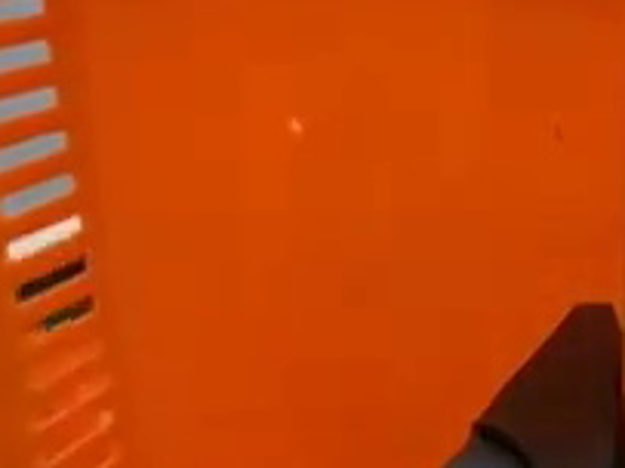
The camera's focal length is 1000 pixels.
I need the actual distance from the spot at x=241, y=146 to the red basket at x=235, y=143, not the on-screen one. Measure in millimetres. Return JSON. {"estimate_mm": 1}
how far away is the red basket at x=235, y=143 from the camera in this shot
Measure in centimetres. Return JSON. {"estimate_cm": 17.8}
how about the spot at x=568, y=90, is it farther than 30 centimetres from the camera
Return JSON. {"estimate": false}
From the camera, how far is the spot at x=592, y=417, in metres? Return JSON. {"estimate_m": 0.074}
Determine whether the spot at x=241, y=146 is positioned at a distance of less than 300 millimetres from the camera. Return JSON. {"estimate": true}
